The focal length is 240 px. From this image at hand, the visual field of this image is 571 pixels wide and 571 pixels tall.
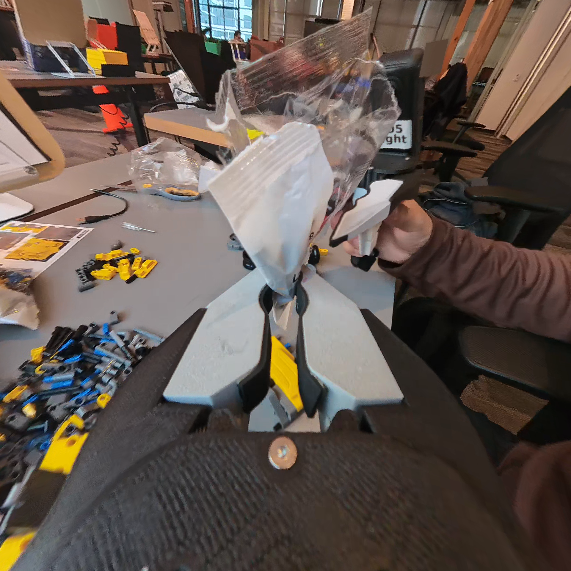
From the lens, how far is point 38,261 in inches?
12.90

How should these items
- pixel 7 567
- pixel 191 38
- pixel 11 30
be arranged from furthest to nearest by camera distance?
pixel 11 30, pixel 191 38, pixel 7 567

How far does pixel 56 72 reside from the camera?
1.38 meters

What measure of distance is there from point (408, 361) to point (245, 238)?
64 mm

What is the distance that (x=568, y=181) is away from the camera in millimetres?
749

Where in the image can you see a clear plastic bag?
(271, 210)

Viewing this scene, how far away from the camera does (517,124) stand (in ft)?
16.08

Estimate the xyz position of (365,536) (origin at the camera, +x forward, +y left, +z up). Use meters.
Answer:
(0.040, -0.013, -0.042)

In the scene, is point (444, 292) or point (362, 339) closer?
point (362, 339)

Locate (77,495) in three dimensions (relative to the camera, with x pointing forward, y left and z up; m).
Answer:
(0.047, 0.041, -0.041)

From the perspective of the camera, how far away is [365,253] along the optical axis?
241 mm

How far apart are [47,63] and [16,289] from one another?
1.95 meters

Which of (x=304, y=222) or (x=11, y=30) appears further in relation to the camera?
(x=11, y=30)

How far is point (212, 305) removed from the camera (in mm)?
96

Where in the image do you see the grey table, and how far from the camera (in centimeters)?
(191, 247), 38.6 centimeters

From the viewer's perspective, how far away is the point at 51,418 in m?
0.19

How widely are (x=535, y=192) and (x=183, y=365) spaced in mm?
1233

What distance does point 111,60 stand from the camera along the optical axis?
1744 mm

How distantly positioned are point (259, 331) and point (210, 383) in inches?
0.93
